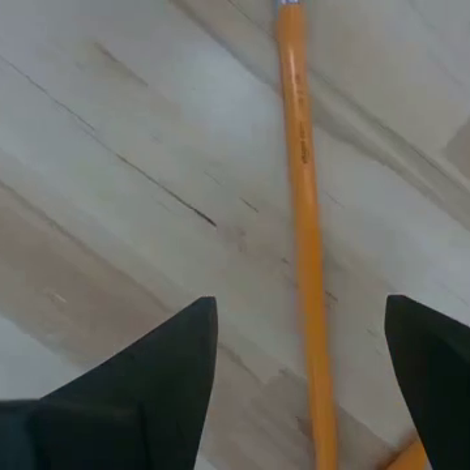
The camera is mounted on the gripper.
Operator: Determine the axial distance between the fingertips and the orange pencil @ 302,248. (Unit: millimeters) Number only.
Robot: 37
